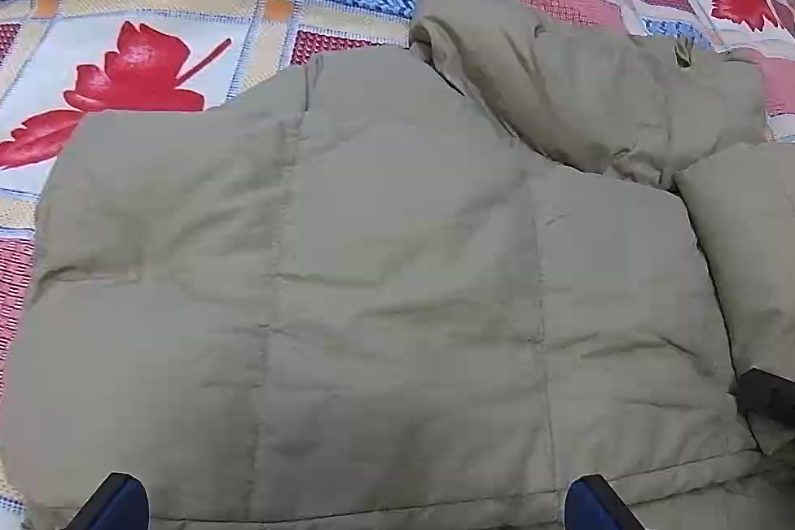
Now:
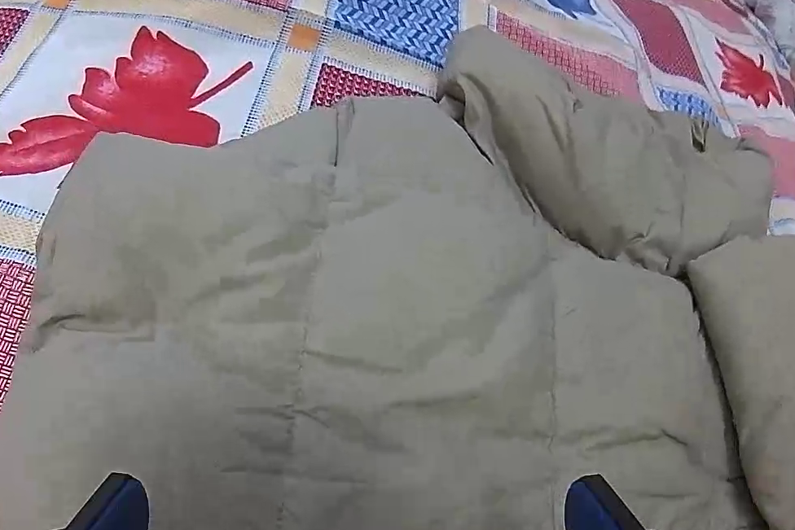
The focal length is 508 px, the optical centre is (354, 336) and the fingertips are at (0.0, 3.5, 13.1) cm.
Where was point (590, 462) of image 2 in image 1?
[584, 372]
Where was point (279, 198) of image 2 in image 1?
[249, 143]
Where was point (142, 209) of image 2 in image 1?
[124, 171]
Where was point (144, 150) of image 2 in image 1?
[126, 122]
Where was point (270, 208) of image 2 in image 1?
[240, 153]
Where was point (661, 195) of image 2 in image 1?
[643, 110]
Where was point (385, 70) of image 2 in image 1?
[359, 29]
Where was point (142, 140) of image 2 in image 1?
[125, 114]
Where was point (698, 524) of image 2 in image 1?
[713, 440]
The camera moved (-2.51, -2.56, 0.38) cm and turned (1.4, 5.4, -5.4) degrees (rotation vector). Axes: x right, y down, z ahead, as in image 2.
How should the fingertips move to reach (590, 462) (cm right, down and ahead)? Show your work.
Match in image 1: (584, 372)
Lens distortion: too large to triangulate
Depth: about 17.7 cm
Right of the camera: about 9.1 cm
Down from the camera: about 4.9 cm
From the fingertips = (right, down, depth) - fingertips = (9.1, 4.9, 17.7) - (0.0, 3.5, 13.1) = (9.1, 1.4, 4.6) cm
Between the fingers? no
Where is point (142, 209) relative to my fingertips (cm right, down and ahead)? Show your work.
Match in image 1: (124, 171)
Lens distortion: too large to triangulate
Depth: about 17.2 cm
Right of the camera: about -7.8 cm
Down from the camera: about -4.7 cm
From the fingertips = (right, down, depth) - fingertips = (-7.8, -4.7, 17.2) - (0.0, 3.5, 13.1) = (-7.8, -8.2, 4.1) cm
Between the fingers? no
